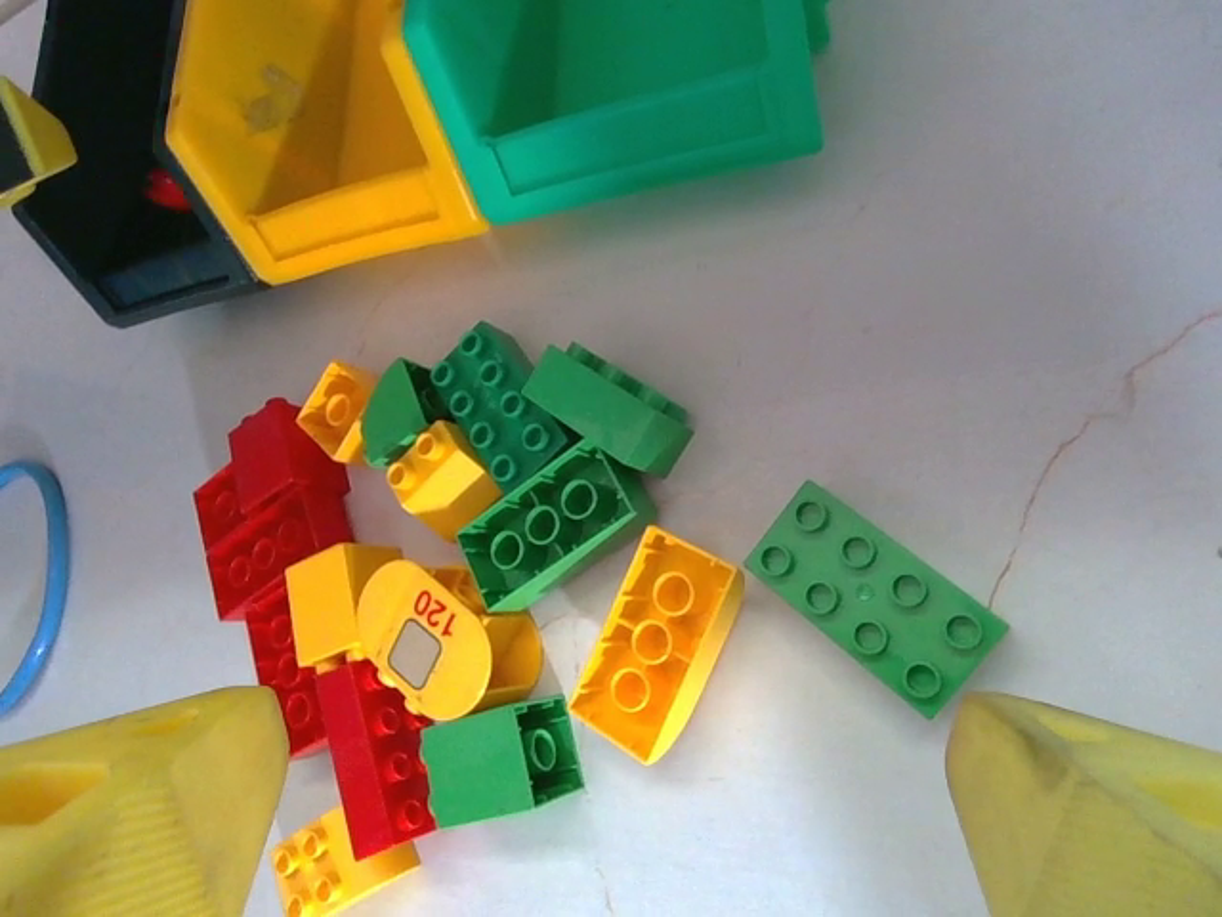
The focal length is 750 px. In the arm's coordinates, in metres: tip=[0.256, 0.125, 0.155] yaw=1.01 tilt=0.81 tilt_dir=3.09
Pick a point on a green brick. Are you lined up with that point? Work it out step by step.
Green brick: at (873, 595)
Where the gripper would land if lowered vertically: (839, 667)
Gap right in the picture ≈ 0.014 m
Gap up in the picture ≈ 0.021 m
Picture right, in the arm's axes = (cos(yaw), sin(yaw)) = (cos(1.01), sin(1.01)) = (0.532, 0.847)
Picture up, in the arm's axes = (-sin(yaw), cos(yaw)) = (-0.847, 0.532)
Move = gap right × picture right + gap up × picture up = 0.014 × (0.532, 0.847) + 0.021 × (-0.847, 0.532) = (-0.010, 0.023) m
New position = tip + move = (0.256, 0.125) + (-0.010, 0.023) = (0.246, 0.148) m
Length of the move = √((-0.010)² + 0.023²) = 0.025 m
Lined up (within 0.02 m)? 0.025 ≥ 0.02, so no
